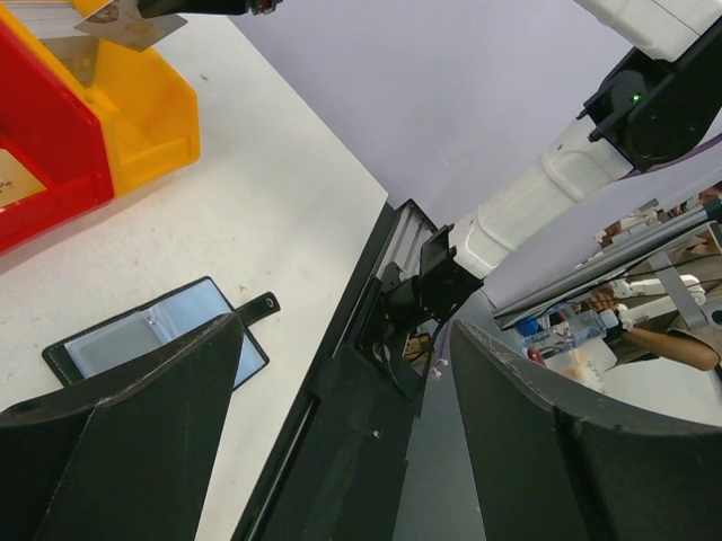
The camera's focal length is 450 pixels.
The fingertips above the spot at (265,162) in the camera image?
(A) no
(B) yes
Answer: A
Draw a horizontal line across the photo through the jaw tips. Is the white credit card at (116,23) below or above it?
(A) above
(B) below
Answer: A
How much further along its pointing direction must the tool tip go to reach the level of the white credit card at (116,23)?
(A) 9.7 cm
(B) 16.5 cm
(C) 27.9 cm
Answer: C
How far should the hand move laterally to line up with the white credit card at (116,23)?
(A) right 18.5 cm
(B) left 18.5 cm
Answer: B
